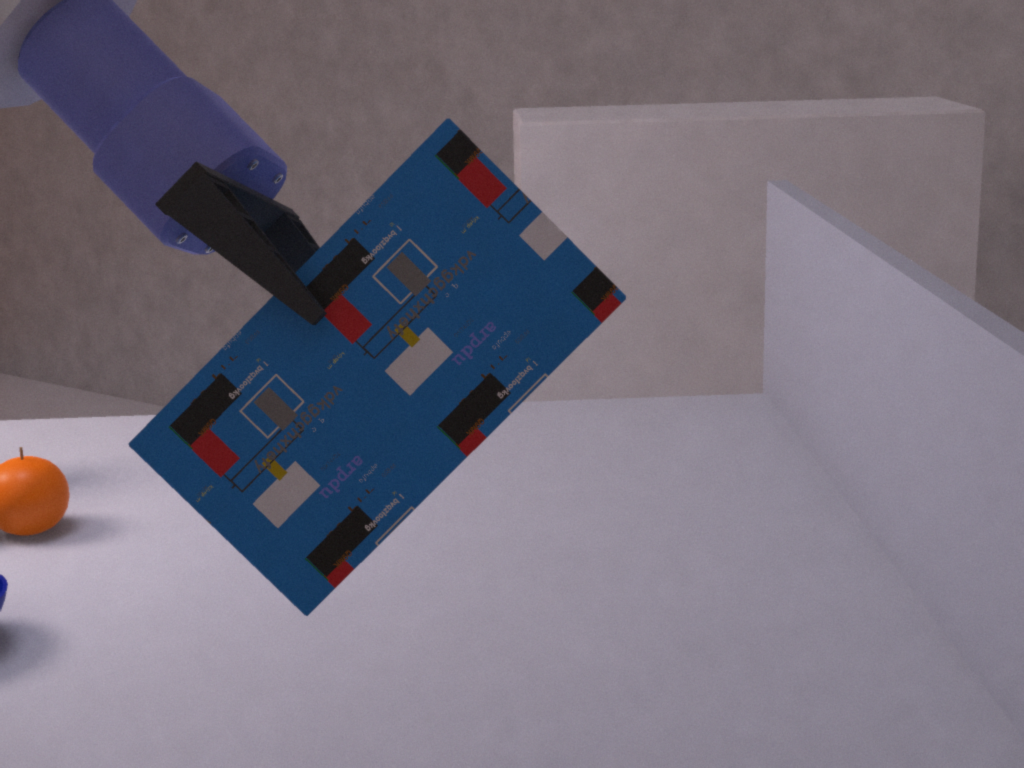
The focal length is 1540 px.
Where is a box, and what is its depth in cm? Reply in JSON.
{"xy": [378, 369], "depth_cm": 57.3}
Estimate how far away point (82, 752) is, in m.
0.916
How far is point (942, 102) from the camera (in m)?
2.069
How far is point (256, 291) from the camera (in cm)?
393.6
